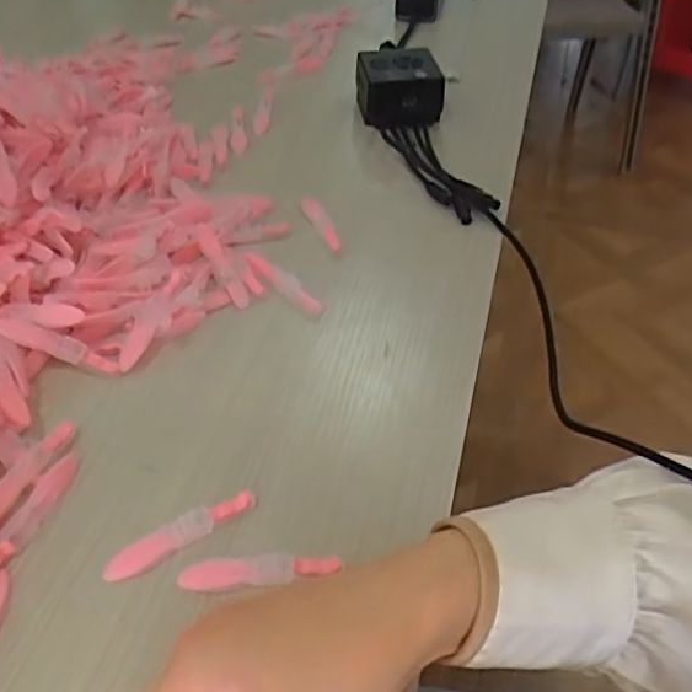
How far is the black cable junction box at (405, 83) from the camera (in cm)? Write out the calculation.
Edge pixels: (356, 89), (444, 89)
Real size ≈ 8.7 cm
Size in the image = 444 − 356 = 88 px
Focal length ≈ 690 px
Distance from the camera = focal length × real size / size in the image = 690 × 8.7 / 88 = 68.2 cm
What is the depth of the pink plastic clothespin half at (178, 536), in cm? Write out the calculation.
Edge pixels: (103, 577), (250, 492)
Real size ≈ 8.5 cm
Size in the image = √((250 − 103)² + (577 − 492)²) = 170 px
Distance from the camera = focal length × real size / size in the image = 690 × 8.5 / 170 = 34.5 cm
